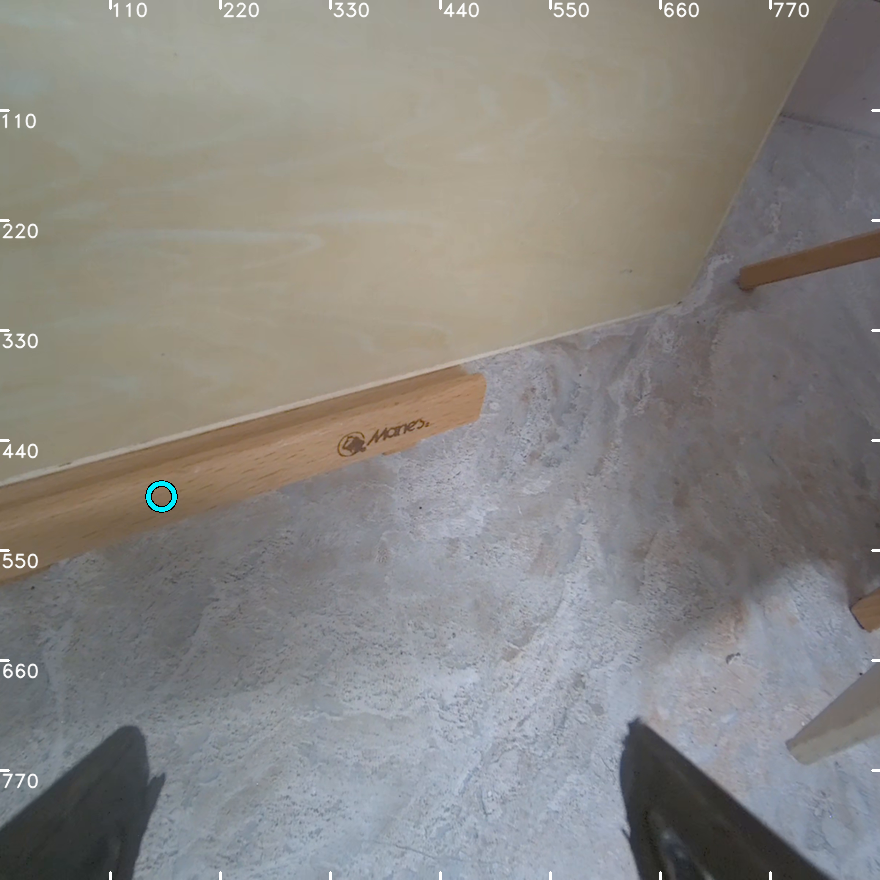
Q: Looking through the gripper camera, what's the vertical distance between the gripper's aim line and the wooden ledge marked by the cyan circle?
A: 1.1 cm up
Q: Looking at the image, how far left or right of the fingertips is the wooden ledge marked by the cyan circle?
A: 6.9 cm left
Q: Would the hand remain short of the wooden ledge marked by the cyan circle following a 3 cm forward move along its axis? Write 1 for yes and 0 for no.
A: 1
